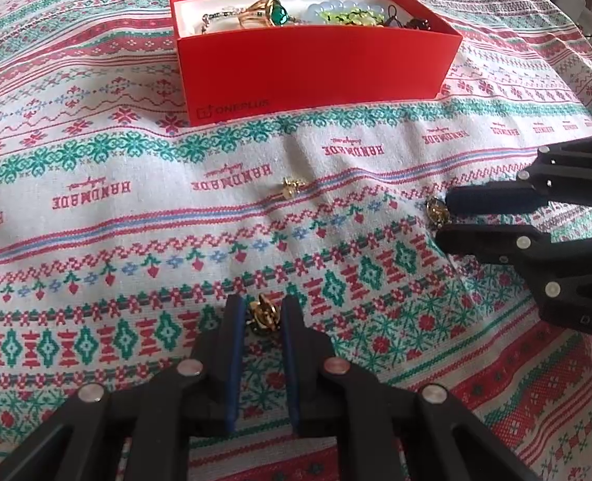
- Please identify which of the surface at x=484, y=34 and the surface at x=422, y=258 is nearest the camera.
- That would be the surface at x=422, y=258.
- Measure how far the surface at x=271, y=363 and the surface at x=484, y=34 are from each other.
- The distance is about 431 millimetres.
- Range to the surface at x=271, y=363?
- It's roughly 107 millimetres from the lens.
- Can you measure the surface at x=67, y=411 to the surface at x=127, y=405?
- 16 millimetres or so.
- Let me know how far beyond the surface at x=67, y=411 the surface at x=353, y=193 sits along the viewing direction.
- My estimate is 97 millimetres.
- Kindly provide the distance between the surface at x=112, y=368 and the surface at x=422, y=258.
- Somewhere around 135 millimetres.
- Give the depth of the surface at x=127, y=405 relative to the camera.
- Roughly 65 millimetres.
